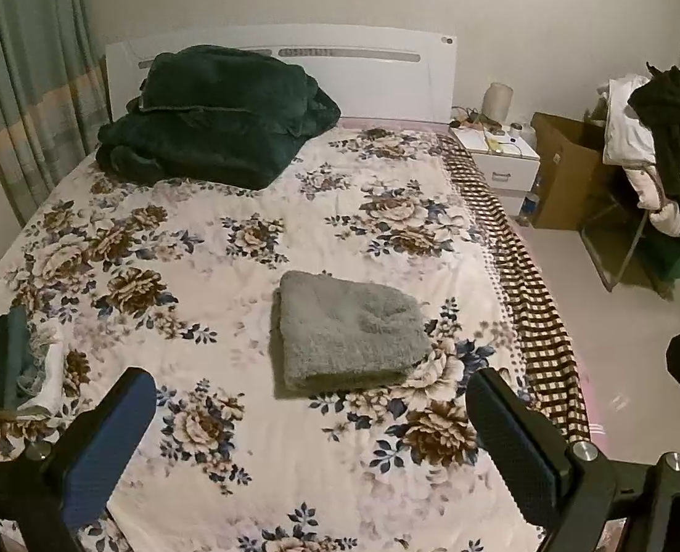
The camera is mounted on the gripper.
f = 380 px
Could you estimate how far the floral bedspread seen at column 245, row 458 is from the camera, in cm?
64.2cm
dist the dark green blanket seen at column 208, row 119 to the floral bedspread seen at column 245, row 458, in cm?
116.2cm
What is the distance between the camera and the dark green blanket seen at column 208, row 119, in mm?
1261mm
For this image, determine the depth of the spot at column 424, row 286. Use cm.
98.3cm
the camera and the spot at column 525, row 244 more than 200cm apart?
nope
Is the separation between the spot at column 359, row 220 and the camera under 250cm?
yep
